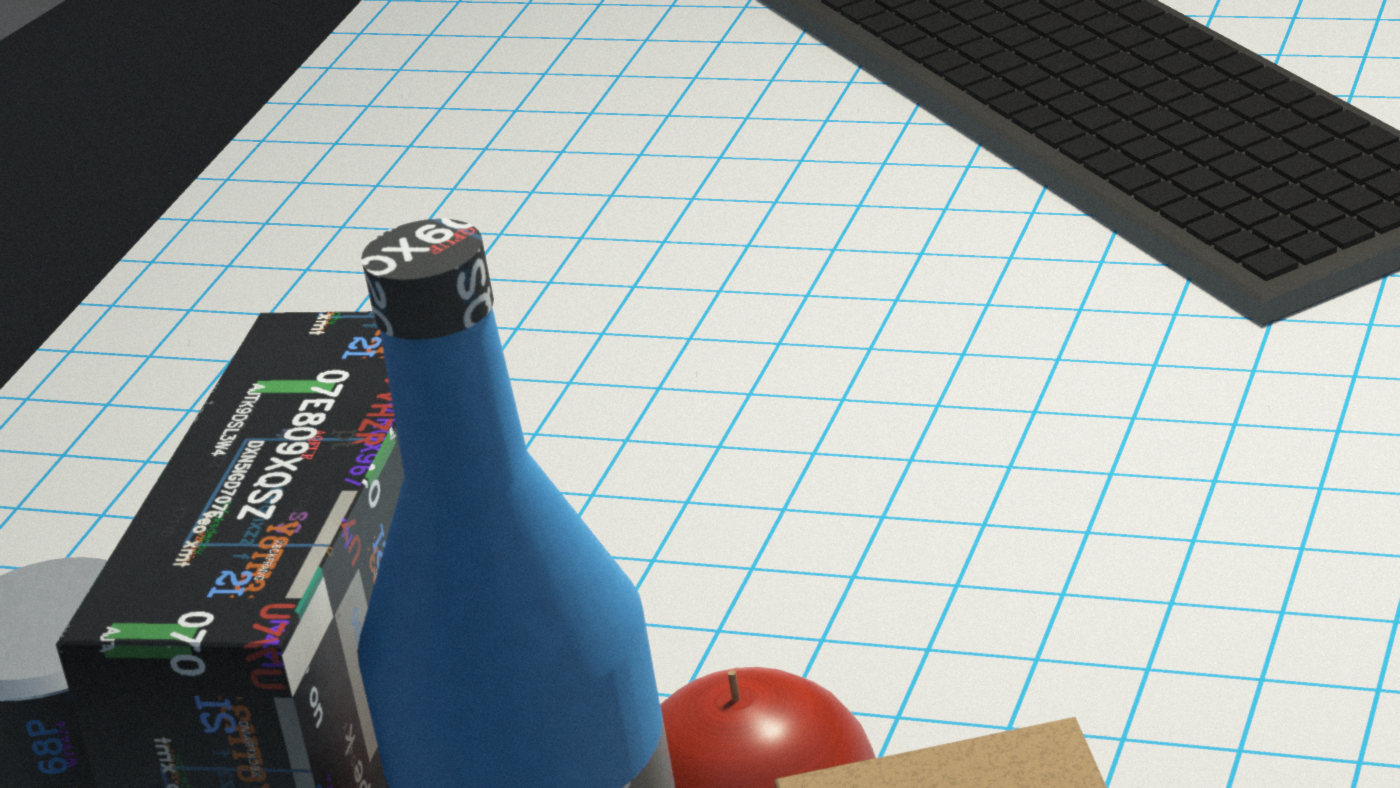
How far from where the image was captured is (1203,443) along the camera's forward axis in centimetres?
121.8

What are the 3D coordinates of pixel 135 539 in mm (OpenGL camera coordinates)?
(-154, -40, -883)

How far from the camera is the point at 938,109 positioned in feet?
4.832

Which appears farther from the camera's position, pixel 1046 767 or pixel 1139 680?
pixel 1139 680

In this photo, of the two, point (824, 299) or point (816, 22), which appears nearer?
point (824, 299)

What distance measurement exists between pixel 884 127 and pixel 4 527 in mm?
444

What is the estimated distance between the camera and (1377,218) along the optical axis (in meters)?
1.311

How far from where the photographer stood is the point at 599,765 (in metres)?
0.835

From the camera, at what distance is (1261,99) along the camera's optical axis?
141.3 centimetres

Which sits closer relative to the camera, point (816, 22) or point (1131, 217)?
point (1131, 217)

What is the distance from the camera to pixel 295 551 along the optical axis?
2.844 feet

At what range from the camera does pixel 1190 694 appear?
1089 mm

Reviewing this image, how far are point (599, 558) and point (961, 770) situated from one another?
0.507 feet

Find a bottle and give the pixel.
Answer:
[489,564]

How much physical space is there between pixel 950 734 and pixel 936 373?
9.22 inches

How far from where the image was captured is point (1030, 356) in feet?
4.228

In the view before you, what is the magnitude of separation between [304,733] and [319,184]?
68.8 centimetres

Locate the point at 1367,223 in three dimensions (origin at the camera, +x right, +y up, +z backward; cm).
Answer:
(27.1, 6.9, -131.2)
